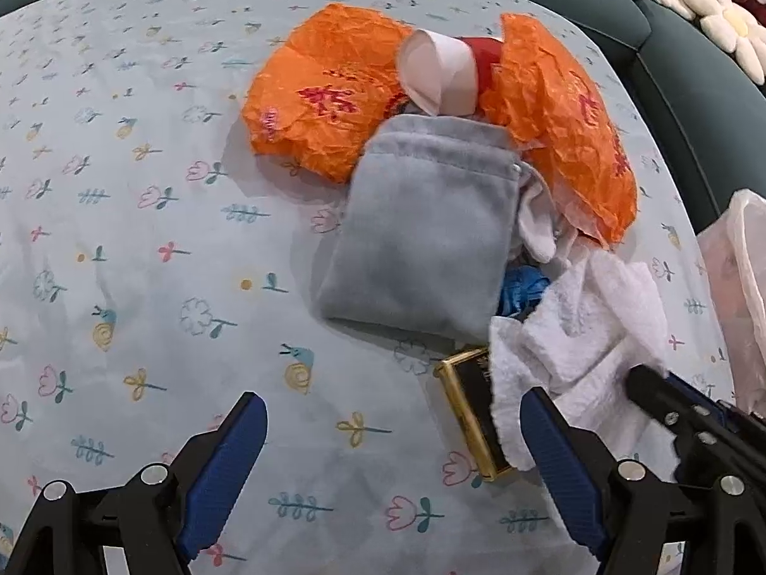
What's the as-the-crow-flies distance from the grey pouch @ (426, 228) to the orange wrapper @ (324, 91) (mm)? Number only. 102
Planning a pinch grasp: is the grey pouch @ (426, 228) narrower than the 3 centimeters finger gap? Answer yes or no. No.
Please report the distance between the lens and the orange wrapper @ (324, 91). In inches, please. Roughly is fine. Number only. 7
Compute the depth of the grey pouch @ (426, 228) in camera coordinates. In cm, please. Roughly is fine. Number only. 15
